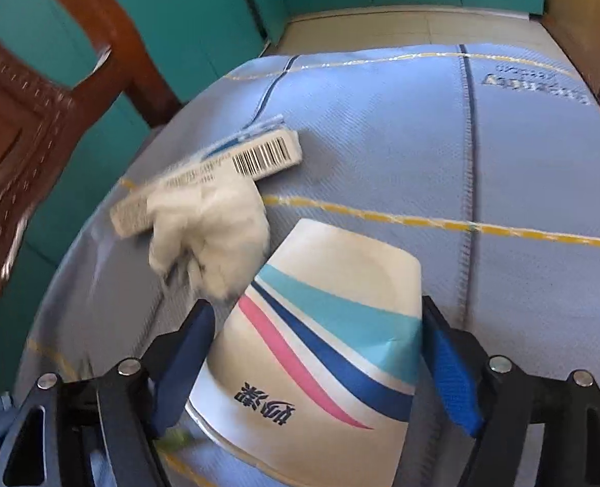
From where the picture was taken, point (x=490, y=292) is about 11.7 cm away.
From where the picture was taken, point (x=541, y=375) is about 9.2 cm away.
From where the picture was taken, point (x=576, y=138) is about 13.0 cm away.
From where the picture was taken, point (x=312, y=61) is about 25.8 cm away.
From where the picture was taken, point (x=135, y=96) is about 25.2 cm away.
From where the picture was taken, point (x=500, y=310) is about 11.2 cm away.
